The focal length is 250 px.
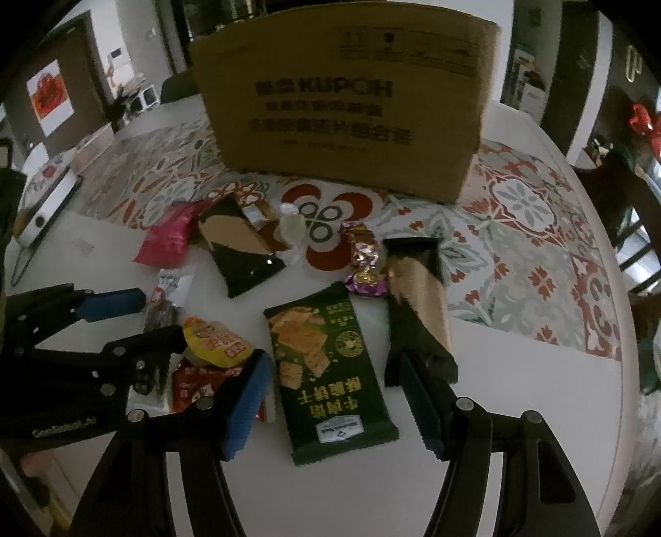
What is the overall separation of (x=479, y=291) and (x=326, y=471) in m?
0.137

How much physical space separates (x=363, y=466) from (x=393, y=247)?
12.5 cm

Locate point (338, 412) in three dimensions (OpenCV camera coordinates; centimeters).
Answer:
(0.2, 5.7, 10.5)

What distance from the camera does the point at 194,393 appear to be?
0.105m

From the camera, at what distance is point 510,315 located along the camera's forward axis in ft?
0.439

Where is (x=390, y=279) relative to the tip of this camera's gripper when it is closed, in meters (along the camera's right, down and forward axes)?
(0.030, -0.039, 0.014)

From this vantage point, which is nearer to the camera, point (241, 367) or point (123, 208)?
point (241, 367)

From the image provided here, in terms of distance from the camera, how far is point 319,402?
0.108m

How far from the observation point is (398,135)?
147 mm

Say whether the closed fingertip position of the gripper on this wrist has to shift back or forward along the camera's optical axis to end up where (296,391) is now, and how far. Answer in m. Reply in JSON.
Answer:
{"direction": "back", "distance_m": 0.018}

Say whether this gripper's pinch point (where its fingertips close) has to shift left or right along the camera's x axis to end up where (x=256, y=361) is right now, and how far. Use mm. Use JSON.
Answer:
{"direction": "left", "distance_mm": 35}

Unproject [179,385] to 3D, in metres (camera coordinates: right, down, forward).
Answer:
(-0.081, 0.053, 0.108)

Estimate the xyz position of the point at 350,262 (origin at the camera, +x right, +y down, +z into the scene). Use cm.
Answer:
(1.0, -1.4, 16.2)

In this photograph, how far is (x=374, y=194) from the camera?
0.197 metres

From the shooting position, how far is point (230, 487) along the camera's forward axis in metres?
0.093

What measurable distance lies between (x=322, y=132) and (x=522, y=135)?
0.367m

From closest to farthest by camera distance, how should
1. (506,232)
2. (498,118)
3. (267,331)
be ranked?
(267,331)
(506,232)
(498,118)

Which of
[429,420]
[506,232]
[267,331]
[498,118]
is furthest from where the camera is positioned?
[498,118]

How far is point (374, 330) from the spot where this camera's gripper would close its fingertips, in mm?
25

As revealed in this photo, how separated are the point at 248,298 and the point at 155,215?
0.172 metres

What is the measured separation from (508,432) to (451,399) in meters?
0.025

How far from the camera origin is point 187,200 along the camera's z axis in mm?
220

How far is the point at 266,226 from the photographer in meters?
0.184

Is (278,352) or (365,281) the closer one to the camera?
(278,352)

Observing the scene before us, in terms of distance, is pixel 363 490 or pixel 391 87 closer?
pixel 363 490

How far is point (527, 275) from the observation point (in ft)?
0.484

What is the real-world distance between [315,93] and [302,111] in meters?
0.019
